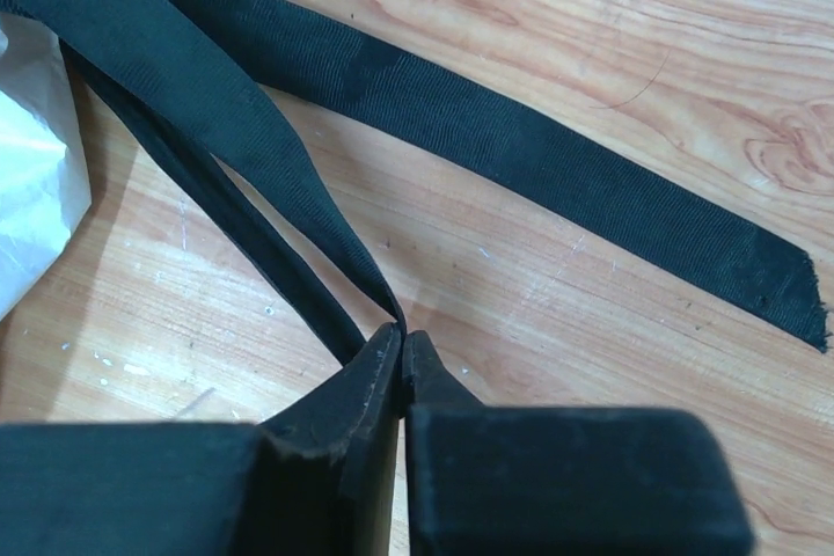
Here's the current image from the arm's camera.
- Tell me the sideways distance I'd have to cover to line up with the paper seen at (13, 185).
- 114 mm to the left or so.
- What forward advance puts the fingertips level with the paper?
- Roughly 30 mm ahead of the tips.
